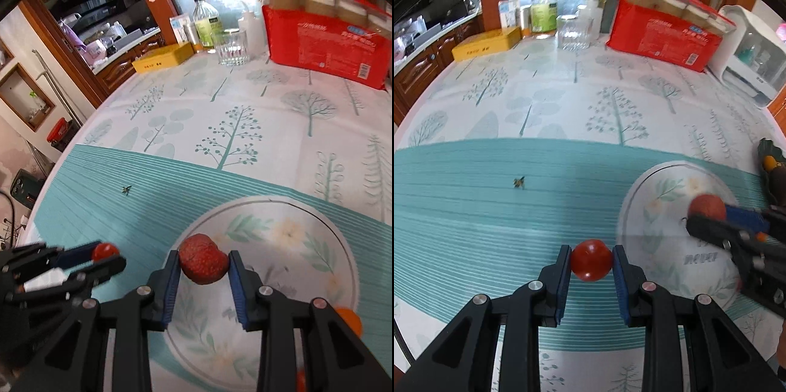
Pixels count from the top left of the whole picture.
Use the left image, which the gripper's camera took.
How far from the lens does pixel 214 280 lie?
10.2 cm

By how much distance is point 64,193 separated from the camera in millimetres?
311

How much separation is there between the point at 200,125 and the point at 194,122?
0.56 inches

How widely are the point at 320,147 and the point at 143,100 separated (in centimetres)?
36.5

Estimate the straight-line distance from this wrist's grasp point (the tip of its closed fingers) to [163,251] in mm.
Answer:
77

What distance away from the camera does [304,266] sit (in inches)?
5.44

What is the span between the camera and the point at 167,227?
201mm

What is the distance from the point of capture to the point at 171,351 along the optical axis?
0.440 ft

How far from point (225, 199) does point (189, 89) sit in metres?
0.263

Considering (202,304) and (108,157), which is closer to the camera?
(202,304)

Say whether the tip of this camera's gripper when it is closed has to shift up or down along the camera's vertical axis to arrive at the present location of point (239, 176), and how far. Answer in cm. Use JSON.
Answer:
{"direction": "up", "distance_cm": 6.7}

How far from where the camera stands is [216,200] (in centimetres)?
19.7

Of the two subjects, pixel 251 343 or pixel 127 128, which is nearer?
pixel 251 343

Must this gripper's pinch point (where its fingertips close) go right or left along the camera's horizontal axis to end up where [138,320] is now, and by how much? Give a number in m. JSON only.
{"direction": "left", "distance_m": 0.030}

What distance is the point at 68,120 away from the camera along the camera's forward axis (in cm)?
111.4

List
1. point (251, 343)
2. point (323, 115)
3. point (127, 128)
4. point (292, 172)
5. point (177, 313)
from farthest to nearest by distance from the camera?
point (127, 128) → point (323, 115) → point (292, 172) → point (177, 313) → point (251, 343)

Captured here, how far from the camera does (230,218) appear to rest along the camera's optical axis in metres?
0.183

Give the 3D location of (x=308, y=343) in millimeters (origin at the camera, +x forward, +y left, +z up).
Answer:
(47, -47, -61)

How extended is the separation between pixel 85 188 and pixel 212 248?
0.919 feet

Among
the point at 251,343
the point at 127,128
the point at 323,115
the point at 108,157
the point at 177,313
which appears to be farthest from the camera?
the point at 127,128

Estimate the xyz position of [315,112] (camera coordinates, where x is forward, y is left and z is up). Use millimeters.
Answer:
(214, -177, 129)

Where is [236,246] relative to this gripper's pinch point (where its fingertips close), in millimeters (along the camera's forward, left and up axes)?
(41, -32, -4)

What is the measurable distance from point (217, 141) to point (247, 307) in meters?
0.208

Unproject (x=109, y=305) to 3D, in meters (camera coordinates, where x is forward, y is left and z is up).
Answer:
(0.069, 0.042, -0.051)

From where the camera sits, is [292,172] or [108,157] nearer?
[292,172]

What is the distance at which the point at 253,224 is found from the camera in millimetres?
173

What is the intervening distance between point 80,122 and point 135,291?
1.607 m
